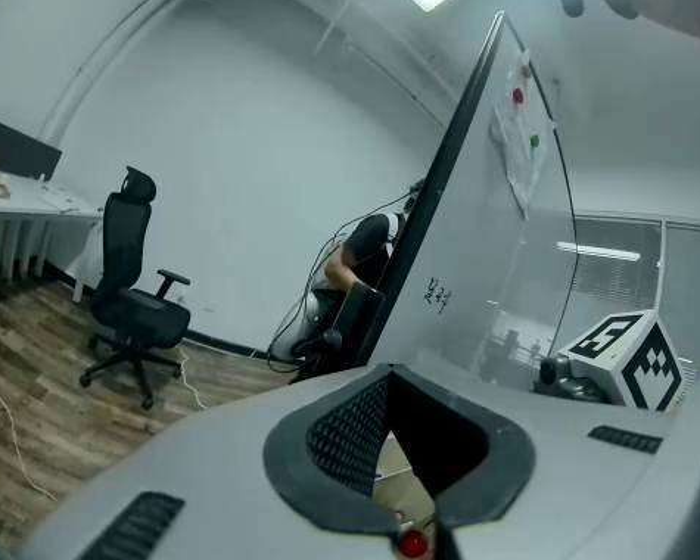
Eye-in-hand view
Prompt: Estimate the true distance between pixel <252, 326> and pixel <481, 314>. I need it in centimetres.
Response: Straight line: 210.1 cm.

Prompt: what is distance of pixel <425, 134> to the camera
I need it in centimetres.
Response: Roughly 224.1 cm from the viewpoint.

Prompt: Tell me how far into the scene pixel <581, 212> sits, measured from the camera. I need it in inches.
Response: Its depth is about 47.6 in.

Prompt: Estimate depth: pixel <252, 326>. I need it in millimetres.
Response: The depth is 2049 mm.

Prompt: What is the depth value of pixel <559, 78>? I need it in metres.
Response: Around 1.030 m.

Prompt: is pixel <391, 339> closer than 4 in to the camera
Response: nope

